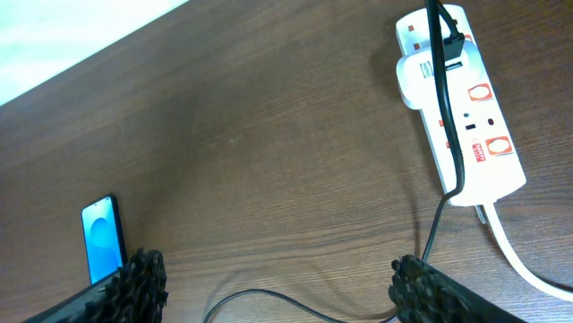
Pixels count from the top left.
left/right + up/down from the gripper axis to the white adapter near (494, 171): You'd move 19 cm to the right and 5 cm down.
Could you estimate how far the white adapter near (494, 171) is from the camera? I'd estimate 26 cm.
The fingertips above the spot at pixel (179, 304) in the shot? Yes.
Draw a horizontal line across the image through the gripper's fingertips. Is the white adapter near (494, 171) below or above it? The white adapter near (494, 171) appears above the gripper's fingertips in the image.
